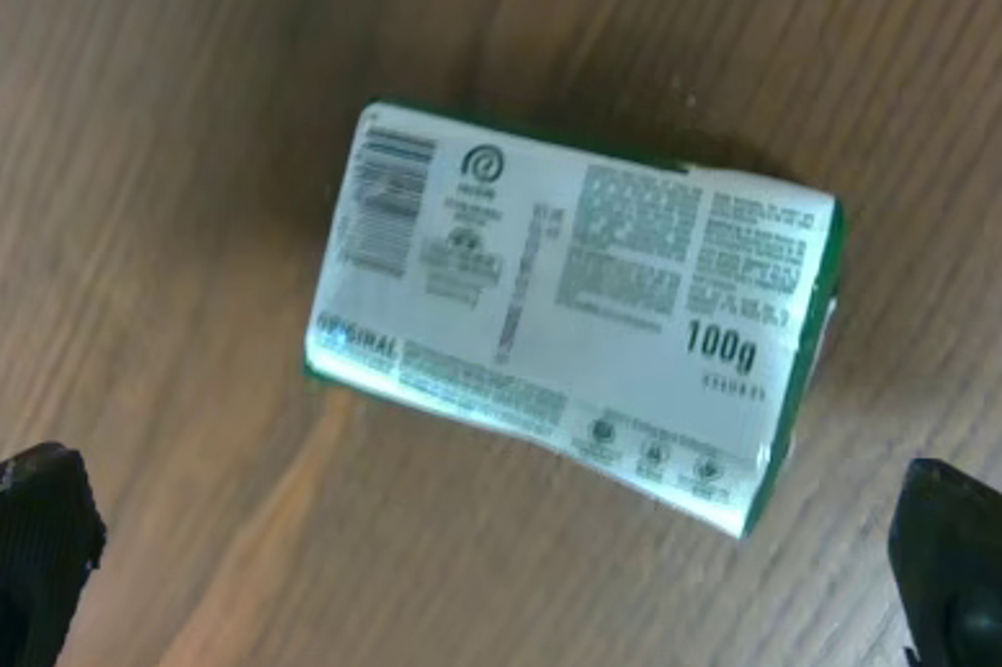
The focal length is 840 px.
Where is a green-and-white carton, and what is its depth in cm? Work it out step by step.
Position in the image: (578, 294)
Edge pixels: (332, 230), (810, 373)
Size in pixels = sqrt((810 - 332)^2 + (373 - 230)^2) = 499 px
True size: about 8.7 cm
Depth = focal length * true size / size in pixels = 840 * 8.7 / 499 = 14.6 cm
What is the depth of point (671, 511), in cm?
16.3
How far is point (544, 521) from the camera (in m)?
0.171
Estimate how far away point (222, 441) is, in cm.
19.9
